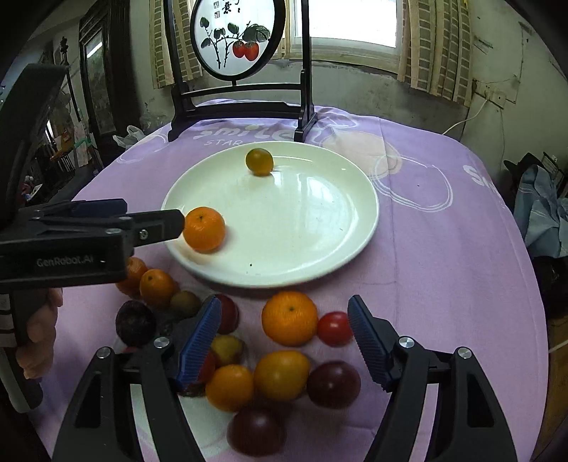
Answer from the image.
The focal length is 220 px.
[request] Depth of the surface at (388, 311) from the viewer in inches? A rough figure will do. Format: JSON
[reply] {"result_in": 7}
[request] How do the surface at (233, 415) and the surface at (376, 287) compare, which is closer to the camera? Format: JSON
[reply] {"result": "surface at (233, 415)"}
[request] Which lies at a shorter distance from the camera: the surface at (345, 177) or the surface at (401, 112)? Format: JSON
[reply] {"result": "surface at (345, 177)"}
[request] Find the depth of the surface at (404, 176). Report lengths in inches. A rough figure will do. Format: JSON
[reply] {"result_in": 12}
[request] What is the distance between the camera and the surface at (157, 224) in inches? A rough figure will do. Format: JSON
[reply] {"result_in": 4}
[request] Next, the distance between the surface at (157, 224) and the surface at (376, 287). Report lengths in inches. A rough figure will do. Format: JSON
[reply] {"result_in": 7}
[request] need distance the surface at (388, 311) to the surface at (345, 177)
Report lengths in inches. A rough figure will do. Format: JSON
[reply] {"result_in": 7}
